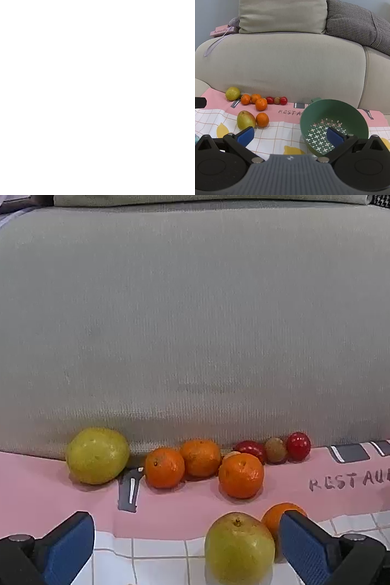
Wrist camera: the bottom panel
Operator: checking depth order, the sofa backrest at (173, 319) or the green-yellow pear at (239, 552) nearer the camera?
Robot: The green-yellow pear
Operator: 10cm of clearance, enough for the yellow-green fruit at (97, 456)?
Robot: Yes
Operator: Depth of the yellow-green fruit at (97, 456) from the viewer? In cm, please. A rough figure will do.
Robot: About 40cm
